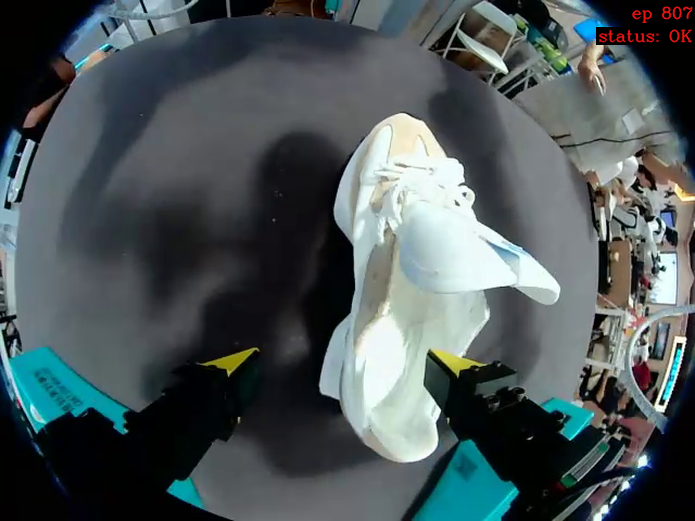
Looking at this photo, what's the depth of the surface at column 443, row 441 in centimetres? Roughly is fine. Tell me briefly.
Maybe 24cm.

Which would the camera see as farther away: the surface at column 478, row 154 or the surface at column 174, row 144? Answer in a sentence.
I'd go with the surface at column 478, row 154.

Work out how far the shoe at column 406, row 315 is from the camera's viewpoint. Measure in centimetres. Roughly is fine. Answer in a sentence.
The depth is 19cm.

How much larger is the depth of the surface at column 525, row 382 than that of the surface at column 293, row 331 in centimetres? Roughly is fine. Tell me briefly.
By about 7cm.

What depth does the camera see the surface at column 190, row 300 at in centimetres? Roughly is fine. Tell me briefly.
About 18cm.

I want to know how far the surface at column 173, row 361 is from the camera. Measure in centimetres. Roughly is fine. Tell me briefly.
18cm from the camera.

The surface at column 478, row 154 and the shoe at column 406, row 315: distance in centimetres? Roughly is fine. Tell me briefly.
Approximately 25cm.

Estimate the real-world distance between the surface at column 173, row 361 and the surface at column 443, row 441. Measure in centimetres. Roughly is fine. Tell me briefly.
About 37cm.

